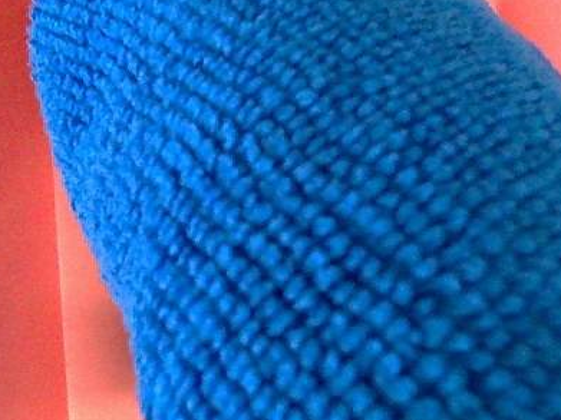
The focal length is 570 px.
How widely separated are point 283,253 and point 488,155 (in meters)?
0.028

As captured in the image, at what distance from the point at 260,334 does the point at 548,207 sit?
3.7 cm

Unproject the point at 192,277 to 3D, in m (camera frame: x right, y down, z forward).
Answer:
(-0.011, 0.008, 0.070)

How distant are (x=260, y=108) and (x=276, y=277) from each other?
0.077 ft

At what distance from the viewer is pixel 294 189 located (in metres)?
0.071

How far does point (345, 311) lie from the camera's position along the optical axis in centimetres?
6.2

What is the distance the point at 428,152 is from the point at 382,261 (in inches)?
0.65

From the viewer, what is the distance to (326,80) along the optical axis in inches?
3.04

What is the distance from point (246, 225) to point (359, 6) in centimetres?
3.9

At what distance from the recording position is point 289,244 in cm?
6.8

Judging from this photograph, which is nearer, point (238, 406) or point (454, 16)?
point (238, 406)

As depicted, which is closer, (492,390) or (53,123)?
(492,390)

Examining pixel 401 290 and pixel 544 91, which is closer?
pixel 401 290

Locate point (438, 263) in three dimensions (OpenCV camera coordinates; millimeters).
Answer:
(17, 6, 62)

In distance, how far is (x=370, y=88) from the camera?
0.252 feet

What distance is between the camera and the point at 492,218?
6.6 centimetres

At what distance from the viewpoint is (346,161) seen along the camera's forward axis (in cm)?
7.1

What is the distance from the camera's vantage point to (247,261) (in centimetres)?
6.8

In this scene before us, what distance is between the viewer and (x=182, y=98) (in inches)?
3.15

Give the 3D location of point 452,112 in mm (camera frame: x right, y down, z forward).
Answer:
(23, -13, 76)
